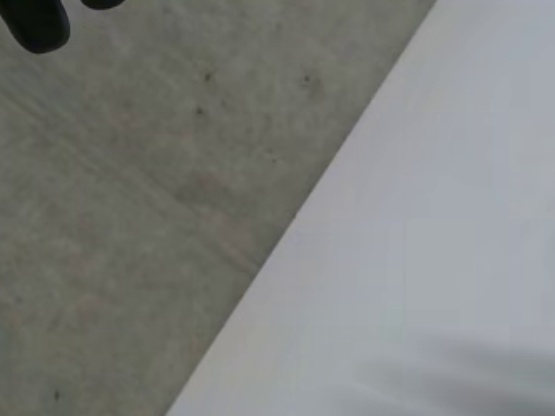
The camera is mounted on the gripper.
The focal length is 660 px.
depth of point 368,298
467 millimeters
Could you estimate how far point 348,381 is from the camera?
417 millimeters
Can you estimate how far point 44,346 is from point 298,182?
310 millimeters
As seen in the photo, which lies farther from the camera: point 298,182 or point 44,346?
point 298,182
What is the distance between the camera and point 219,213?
696 millimeters
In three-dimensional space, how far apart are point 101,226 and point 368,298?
302 millimeters
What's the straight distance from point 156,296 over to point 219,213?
108 millimeters
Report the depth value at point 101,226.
648 millimeters
